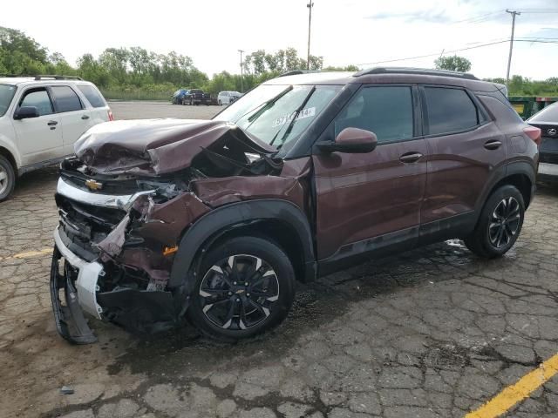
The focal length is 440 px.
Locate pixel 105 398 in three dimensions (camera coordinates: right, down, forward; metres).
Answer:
(-0.98, 1.08, 2.51)

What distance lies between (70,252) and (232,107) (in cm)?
205

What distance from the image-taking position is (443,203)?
12.7 ft

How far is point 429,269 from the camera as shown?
14.4 ft

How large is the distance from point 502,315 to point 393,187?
1.33m

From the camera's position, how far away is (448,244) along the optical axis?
5.12 meters

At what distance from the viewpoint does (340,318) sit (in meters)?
3.44

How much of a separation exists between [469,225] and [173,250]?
290cm

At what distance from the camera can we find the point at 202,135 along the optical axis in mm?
2744

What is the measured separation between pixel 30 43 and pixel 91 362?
90557mm

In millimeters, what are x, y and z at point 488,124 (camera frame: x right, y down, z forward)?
(1984, -796, 4191)

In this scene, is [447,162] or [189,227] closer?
[189,227]

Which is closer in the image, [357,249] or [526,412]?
[526,412]

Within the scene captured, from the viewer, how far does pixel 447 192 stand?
12.7 ft

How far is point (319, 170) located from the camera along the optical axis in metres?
3.08

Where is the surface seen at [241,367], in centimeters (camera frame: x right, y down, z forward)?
(-23, 100, 280)

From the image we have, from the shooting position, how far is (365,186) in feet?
10.8

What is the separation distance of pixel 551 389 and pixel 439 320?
0.90 metres

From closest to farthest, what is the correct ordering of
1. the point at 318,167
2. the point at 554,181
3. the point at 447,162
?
the point at 318,167, the point at 447,162, the point at 554,181

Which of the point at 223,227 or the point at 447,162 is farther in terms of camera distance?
the point at 447,162

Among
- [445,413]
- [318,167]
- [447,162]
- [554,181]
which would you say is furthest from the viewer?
[554,181]

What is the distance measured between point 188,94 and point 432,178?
4744cm

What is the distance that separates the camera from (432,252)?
4.83 meters
